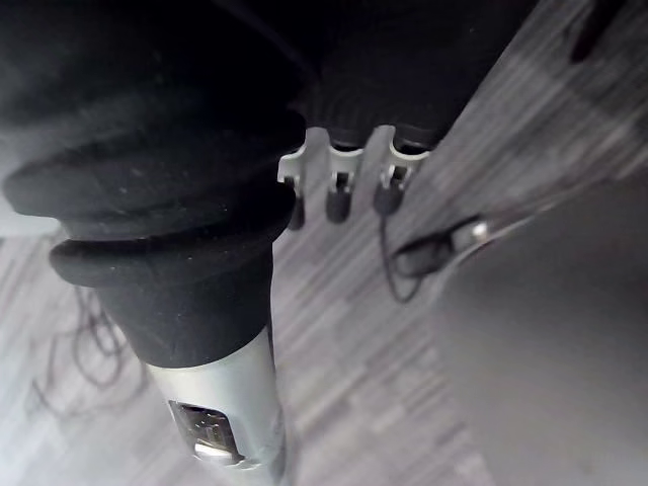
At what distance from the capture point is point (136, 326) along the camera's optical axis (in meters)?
0.107

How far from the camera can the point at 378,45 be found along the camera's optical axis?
0.096m

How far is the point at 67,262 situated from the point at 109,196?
0.061 feet

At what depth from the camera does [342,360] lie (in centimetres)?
59.3

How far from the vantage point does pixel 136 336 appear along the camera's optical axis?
0.402ft

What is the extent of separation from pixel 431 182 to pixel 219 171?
504 millimetres

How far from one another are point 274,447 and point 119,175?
0.786 ft

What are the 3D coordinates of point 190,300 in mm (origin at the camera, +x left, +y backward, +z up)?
(47, -117, -17)

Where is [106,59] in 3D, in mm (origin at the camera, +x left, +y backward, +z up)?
(52, -78, 50)

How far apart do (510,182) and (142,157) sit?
548 mm

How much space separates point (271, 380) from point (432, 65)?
15.0 centimetres

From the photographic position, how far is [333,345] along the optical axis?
0.598 m

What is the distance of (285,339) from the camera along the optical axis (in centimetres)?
63.4

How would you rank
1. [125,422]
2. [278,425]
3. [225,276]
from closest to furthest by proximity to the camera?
1. [225,276]
2. [278,425]
3. [125,422]

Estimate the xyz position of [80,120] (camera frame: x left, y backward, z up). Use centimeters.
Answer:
(6.3, -8.3, 3.6)

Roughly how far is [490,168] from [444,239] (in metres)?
0.134

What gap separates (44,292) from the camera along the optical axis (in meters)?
0.958

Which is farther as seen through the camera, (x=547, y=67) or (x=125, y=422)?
(x=125, y=422)

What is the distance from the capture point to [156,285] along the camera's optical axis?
100mm

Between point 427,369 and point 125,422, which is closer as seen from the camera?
point 427,369

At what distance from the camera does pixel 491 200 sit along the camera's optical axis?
19.58 inches

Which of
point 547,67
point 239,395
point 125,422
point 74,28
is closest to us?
point 74,28
